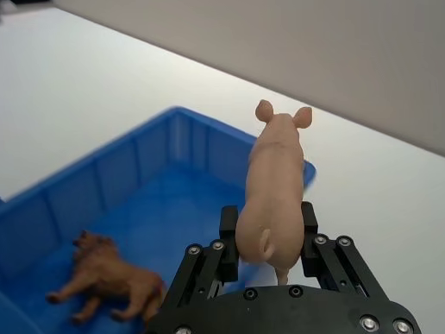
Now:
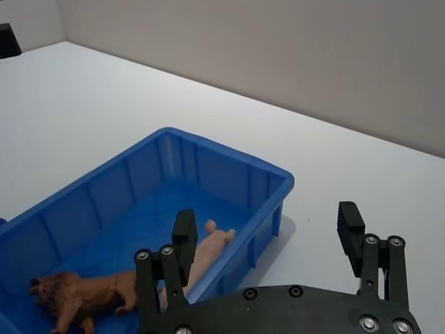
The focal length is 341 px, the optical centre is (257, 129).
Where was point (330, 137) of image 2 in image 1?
[337, 130]
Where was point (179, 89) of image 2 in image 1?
[181, 69]
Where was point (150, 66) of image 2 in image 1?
[149, 42]
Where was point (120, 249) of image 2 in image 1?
[125, 234]
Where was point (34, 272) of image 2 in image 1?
[33, 253]
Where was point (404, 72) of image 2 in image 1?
[420, 69]
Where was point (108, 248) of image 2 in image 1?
[112, 232]
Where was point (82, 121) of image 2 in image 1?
[78, 94]
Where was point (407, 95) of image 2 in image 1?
[419, 93]
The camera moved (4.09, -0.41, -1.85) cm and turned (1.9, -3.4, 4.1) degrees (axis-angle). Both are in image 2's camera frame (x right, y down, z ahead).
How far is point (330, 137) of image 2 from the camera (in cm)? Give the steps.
In image 1: (337, 130)
Lens distortion: small
Corrected for the turn = (337, 130) rotated by (-1.9, 3.4, -4.1) degrees = (359, 135)
Shift in x = 359 - 330 = 29 px
Pixels from centre = 359 - 257 = 102 px
Depth = (focal length * move right - pixels from centre * move ahead) / shift = (341 * 4.09 - 102 * (-1.85)) / 29 = (1394.69 - (-188.7)) / 29 = 1583.39 / 29 = 54.6 cm
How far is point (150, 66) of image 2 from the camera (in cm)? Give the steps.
In image 1: (149, 42)
Lens distortion: small
Corrected for the turn = (149, 42) rotated by (-1.9, 3.4, -4.1) degrees = (166, 62)
Shift in x = 166 - 150 = 16 px
Pixels from centre = 166 - 257 = -91 px
Depth = (focal length * move right - pixels from centre * move ahead) / shift = (341 * 4.09 - (-91) * (-1.85)) / 16 = (1394.69 - 168.35) / 16 = 1226.34 / 16 = 76.6 cm
